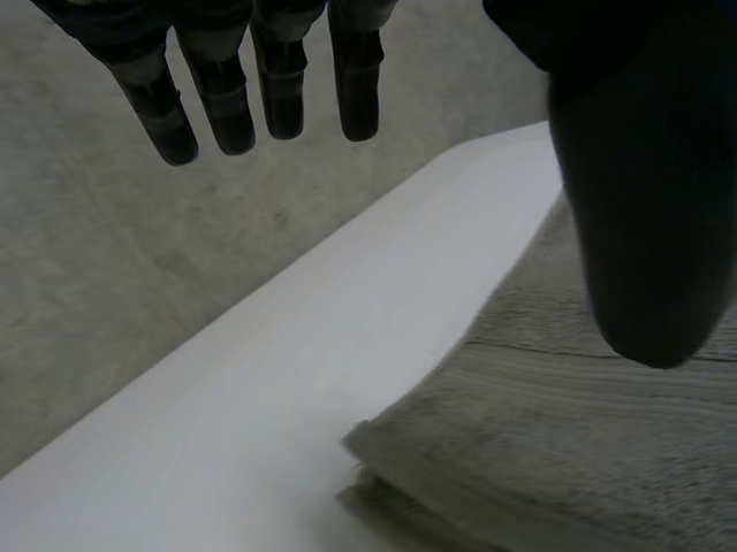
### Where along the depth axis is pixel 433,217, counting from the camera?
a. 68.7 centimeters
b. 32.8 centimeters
a.

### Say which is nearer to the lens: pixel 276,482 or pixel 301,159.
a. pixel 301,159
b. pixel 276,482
b.

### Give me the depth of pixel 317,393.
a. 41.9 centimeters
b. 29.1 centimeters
a.

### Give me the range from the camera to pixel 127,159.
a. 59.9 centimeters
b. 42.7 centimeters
a.

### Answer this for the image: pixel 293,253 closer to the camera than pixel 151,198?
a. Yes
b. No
b.

